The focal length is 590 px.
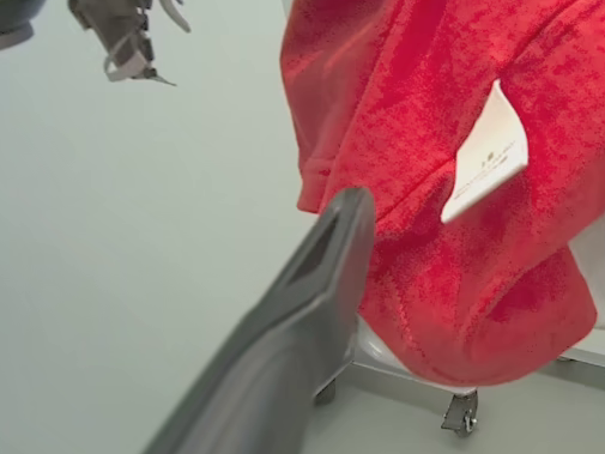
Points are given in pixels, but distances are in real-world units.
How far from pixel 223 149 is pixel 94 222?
0.18 metres

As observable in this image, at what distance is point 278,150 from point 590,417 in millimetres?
609

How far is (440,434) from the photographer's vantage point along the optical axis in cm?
91.2

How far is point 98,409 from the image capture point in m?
0.71

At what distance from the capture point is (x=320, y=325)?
87 mm

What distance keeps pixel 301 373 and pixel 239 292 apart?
74.6cm

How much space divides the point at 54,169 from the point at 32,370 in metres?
0.20

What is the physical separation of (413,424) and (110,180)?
59.0 cm

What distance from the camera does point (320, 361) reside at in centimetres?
8.9

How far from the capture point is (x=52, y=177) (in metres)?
0.65

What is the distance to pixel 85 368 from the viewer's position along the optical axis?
69.2 centimetres

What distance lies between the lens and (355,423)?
100.6 centimetres

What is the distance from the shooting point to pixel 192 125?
0.75 meters

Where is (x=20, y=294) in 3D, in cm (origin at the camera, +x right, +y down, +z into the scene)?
(-25.6, 6.2, 64.1)

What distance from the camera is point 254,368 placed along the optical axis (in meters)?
0.08

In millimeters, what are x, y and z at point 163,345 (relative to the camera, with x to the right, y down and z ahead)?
(-154, 136, 754)

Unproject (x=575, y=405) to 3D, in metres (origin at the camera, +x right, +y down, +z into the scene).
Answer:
(0.421, 0.285, 0.860)
